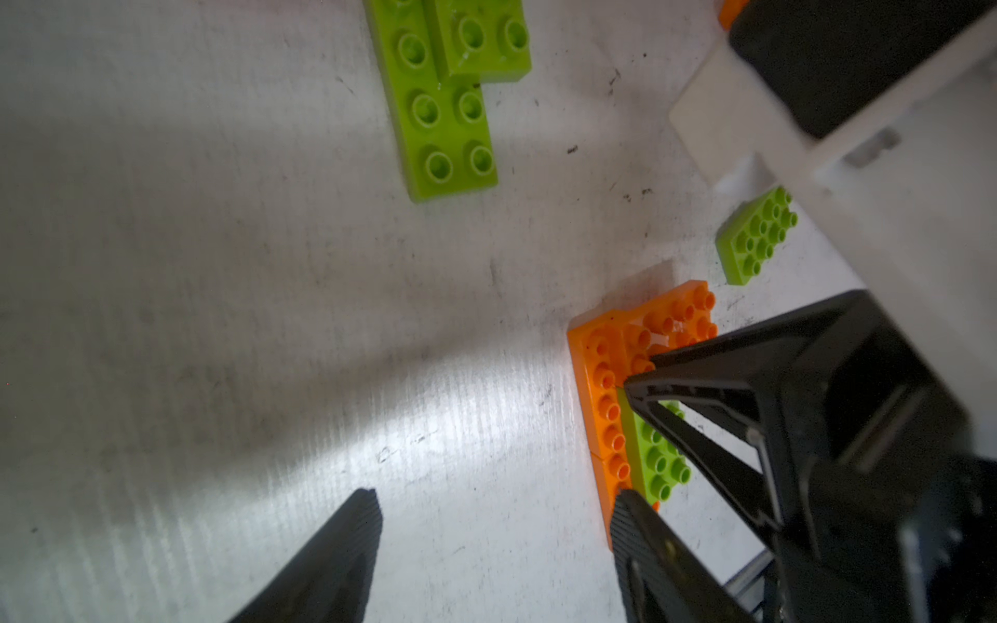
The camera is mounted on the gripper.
From the camera's viewpoint, would 'go left of the lime-green brick at (753, 234)' be a good hint for finding the small green square brick at (479, 31)?
Answer:
yes
Slicing the image top to bottom at a point between the lime-green brick at (753, 234) and the small green square brick at (479, 31), would the small green square brick at (479, 31) be in the right or left half?
Answer:
left
If the photo were read like a map with north at the top, which of the small green square brick at (479, 31) or the lime-green brick at (753, 234) would be further south?
Answer:
the lime-green brick
If this photo were turned upside down, which would then appear lower in it: the lime-green brick at (753, 234) or the small green square brick at (479, 31)?
Answer:
the small green square brick
Which of the small green square brick at (479, 31) or the lime-green brick at (753, 234) would a ball rolled straight from the camera at constant speed take longer to hit, if aimed at each in turn?
Answer:
the lime-green brick
If this scene were split into depth-ordered layers for compositing, would the layer for the lime-green brick at (753, 234) sit below the layer for the small green square brick at (479, 31)?
Answer:
yes
